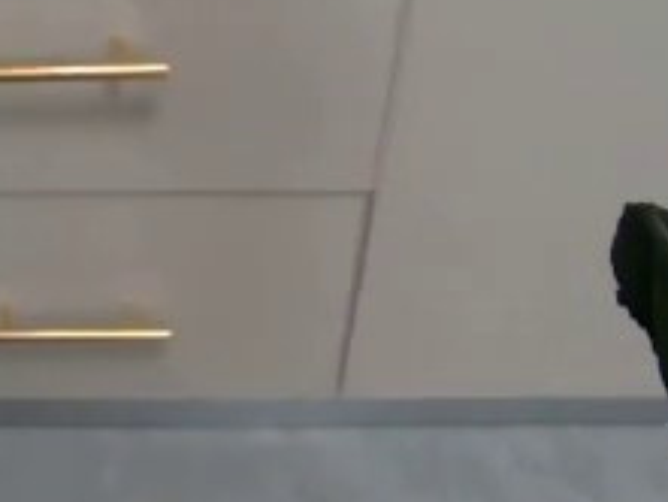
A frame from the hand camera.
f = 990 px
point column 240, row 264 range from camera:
71.6 centimeters.
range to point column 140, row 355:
79.1 centimeters.
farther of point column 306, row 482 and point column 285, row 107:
Point column 306, row 482.
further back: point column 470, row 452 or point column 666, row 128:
Point column 470, row 452.
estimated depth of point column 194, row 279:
72.3 centimeters.
